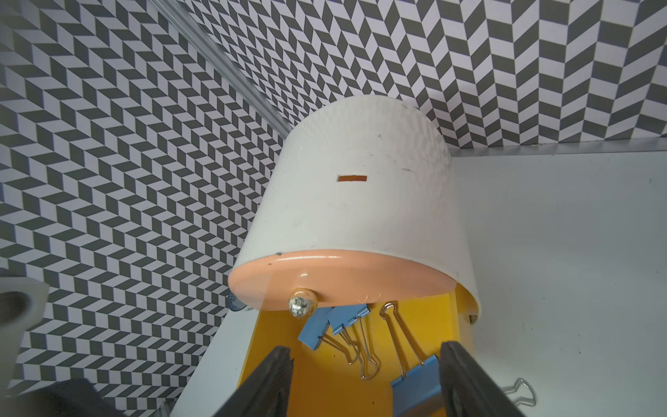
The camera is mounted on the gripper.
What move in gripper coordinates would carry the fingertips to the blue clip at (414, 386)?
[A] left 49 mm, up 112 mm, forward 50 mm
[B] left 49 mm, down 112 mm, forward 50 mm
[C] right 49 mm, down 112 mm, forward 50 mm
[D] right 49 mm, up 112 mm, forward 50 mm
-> C
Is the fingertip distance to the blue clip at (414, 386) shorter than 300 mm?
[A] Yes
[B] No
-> A
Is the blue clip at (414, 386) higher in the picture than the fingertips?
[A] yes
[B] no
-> B
